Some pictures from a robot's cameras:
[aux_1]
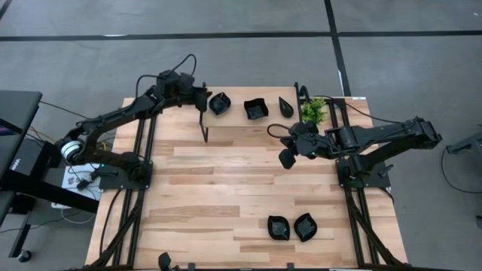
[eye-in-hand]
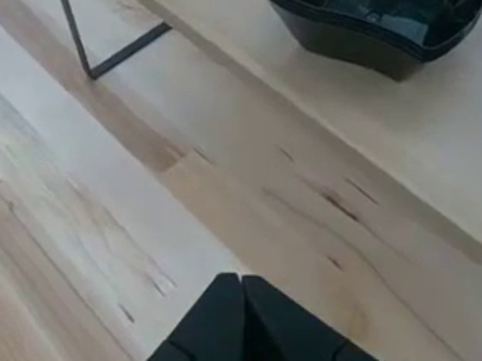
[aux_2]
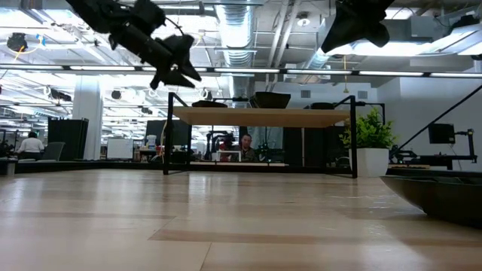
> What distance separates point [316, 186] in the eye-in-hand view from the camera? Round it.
about 40 centimetres
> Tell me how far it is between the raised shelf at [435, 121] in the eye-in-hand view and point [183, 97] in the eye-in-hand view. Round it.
about 25 centimetres
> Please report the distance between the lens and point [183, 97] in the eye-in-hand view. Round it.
about 45 centimetres
